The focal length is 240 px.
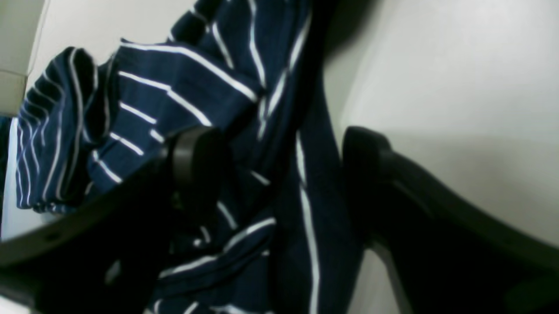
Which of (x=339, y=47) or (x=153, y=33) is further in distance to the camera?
(x=153, y=33)

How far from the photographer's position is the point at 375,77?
120 millimetres

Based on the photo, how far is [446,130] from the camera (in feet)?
0.334

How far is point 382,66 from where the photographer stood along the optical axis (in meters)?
0.119

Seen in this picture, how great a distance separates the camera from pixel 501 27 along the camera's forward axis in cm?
9.6

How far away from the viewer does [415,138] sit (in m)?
0.107

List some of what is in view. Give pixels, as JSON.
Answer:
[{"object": "T-shirt", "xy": [280, 183]}]

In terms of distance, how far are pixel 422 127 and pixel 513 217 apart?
0.152 ft

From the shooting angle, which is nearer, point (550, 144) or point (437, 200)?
point (437, 200)

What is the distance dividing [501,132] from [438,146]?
2.1cm

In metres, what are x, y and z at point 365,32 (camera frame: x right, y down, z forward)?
(0.045, -0.066, 0.126)

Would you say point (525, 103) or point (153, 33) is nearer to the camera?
point (525, 103)

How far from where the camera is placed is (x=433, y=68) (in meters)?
0.107

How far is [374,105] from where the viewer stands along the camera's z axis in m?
0.118

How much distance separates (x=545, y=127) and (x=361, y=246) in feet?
0.263

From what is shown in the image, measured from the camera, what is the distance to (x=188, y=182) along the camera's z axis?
8.0 cm

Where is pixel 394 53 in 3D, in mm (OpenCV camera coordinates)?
(56, -51, 117)

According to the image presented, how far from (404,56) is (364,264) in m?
0.097
